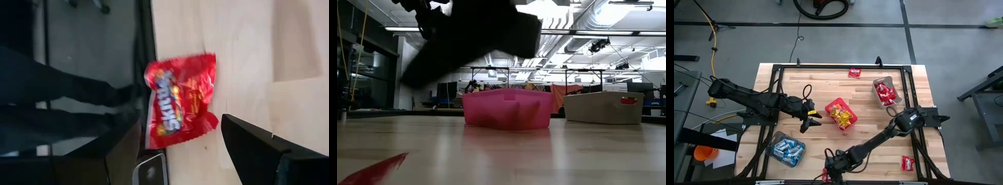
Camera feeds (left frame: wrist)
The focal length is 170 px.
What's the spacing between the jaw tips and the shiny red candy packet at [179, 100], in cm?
4.2
